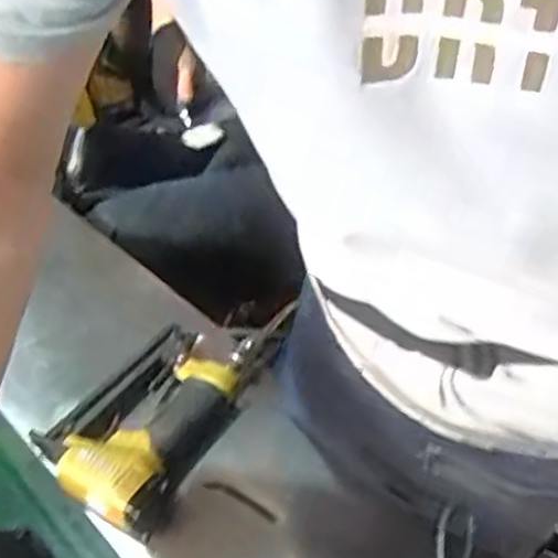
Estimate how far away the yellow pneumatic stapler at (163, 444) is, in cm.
67.5
